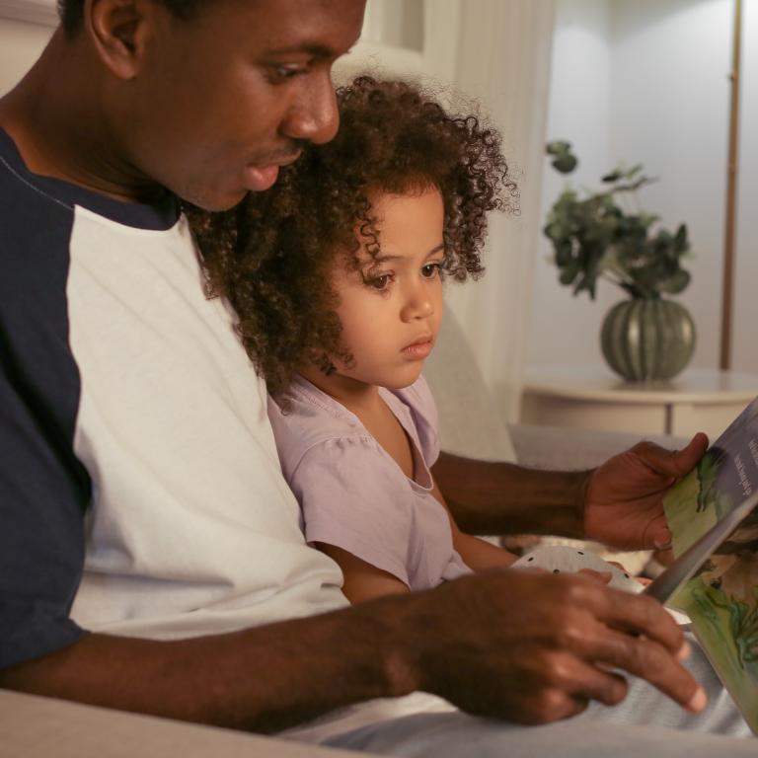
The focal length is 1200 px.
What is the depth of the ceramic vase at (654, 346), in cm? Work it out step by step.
Edge pixels: (599, 339), (696, 339)
Physical size: about 22.2 cm
Apparent size = 696 - 599 = 97 px
Distance from the camera = focal length * physical size / apparent size = 1200 * 22.2 / 97 = 274.6 cm
